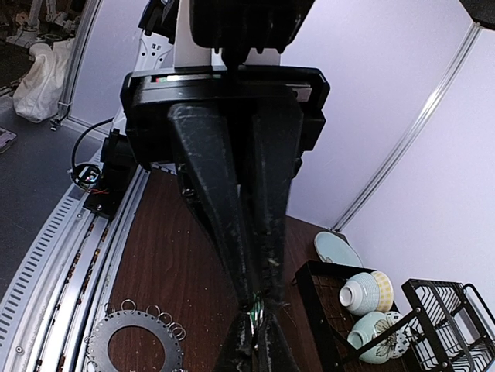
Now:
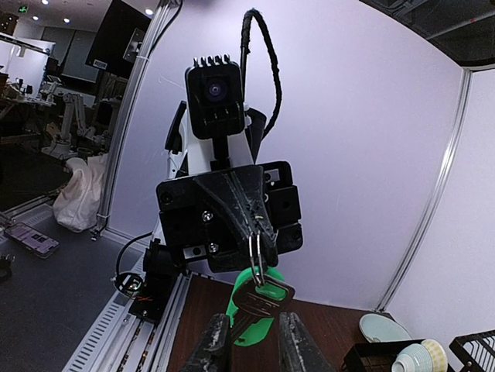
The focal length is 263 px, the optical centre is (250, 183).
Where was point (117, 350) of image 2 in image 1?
[70, 249]
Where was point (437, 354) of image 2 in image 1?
[385, 289]
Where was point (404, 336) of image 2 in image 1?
[356, 262]
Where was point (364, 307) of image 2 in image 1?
[321, 224]
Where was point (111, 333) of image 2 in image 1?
[64, 230]
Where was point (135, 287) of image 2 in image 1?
[92, 179]
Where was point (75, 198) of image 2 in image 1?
[36, 85]
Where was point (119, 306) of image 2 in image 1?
[74, 200]
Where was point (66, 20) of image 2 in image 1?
out of view
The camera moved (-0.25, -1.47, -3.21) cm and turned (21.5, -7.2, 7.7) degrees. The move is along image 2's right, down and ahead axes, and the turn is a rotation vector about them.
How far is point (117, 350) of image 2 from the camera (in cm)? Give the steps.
Match in image 1: (70, 249)
Lens distortion: too large to triangulate
Estimated depth ≈ 35.7 cm
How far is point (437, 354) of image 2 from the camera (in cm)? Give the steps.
Match in image 1: (385, 289)
Lens distortion: too large to triangulate
Estimated depth ≈ 40.8 cm
